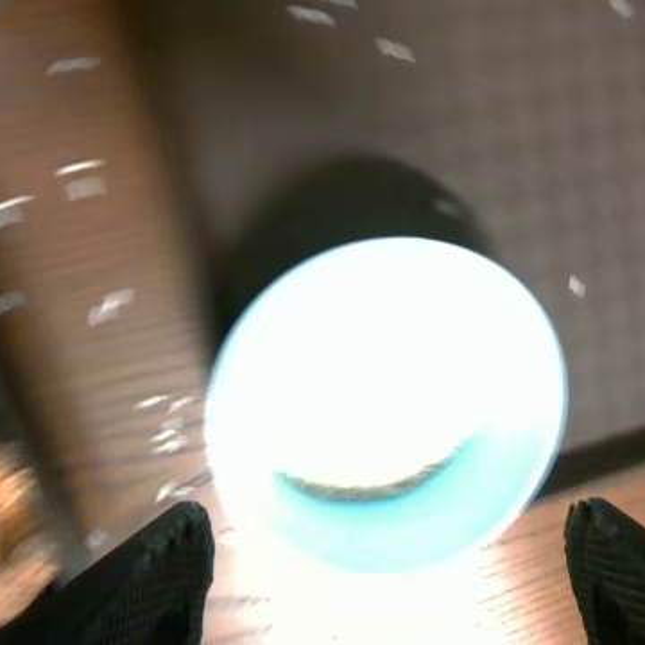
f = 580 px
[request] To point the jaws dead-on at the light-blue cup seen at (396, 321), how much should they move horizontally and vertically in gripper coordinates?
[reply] right 0.3 cm and down 2.8 cm
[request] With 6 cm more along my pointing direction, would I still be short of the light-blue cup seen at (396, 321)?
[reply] yes
